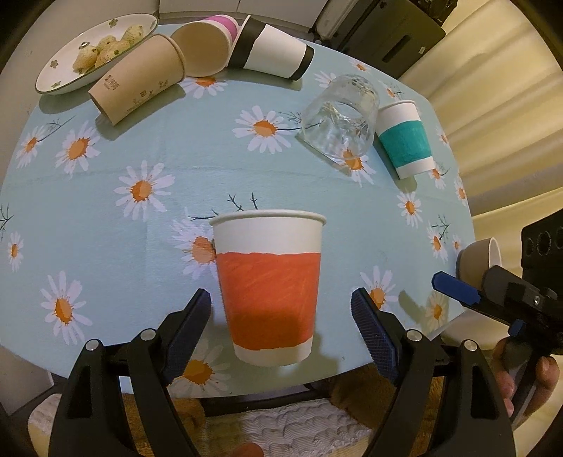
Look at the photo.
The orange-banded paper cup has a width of 0.060 m.
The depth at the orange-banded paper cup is 0.113 m.
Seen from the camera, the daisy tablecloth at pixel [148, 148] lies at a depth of 0.160 m.
